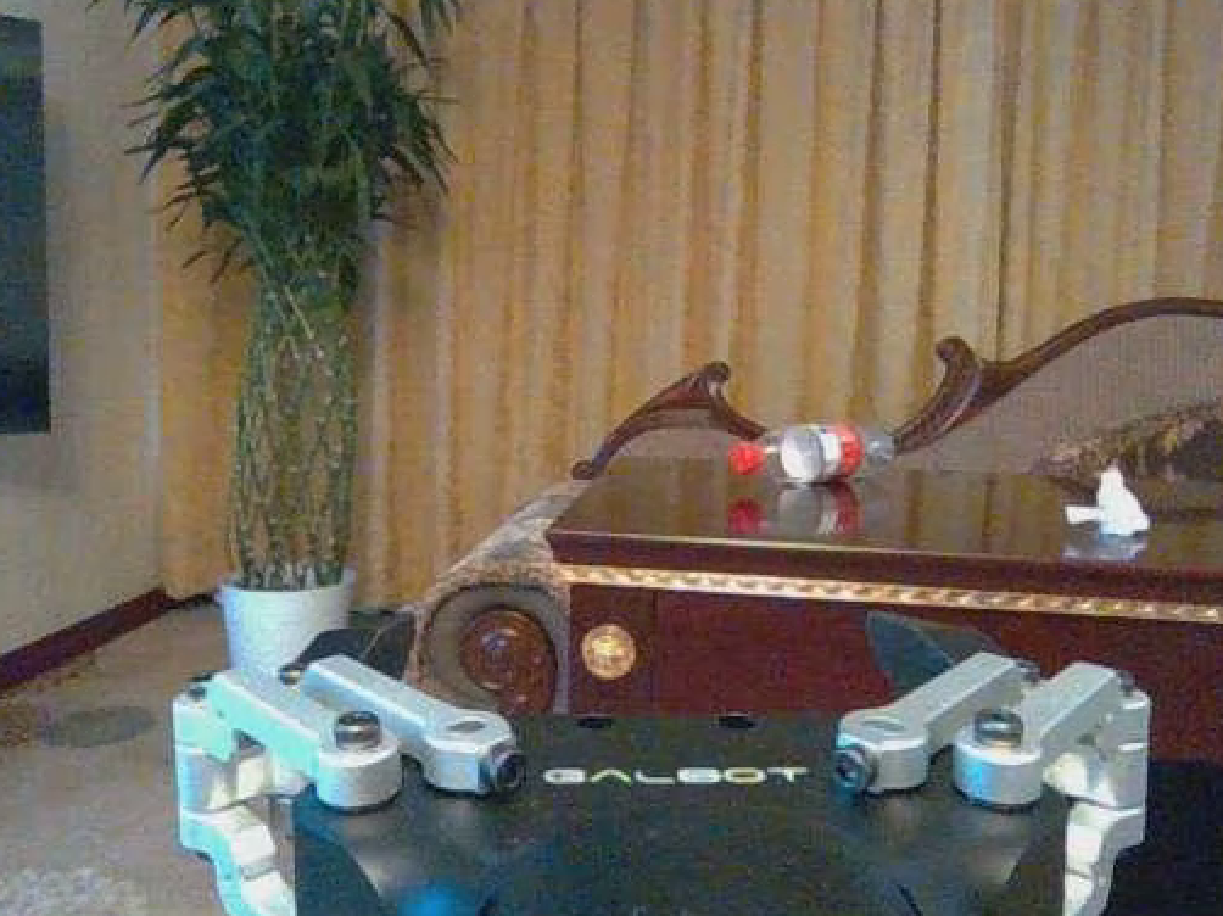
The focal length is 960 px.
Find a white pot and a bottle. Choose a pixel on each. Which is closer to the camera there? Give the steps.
White pot: pixel (269, 622), depth: about 225.9 cm
Bottle: pixel (800, 456), depth: about 101.9 cm
Depths: 101.9 < 225.9
Closer: bottle
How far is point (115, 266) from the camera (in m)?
2.86
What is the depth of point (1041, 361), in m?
2.25
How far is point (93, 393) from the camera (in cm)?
280.2
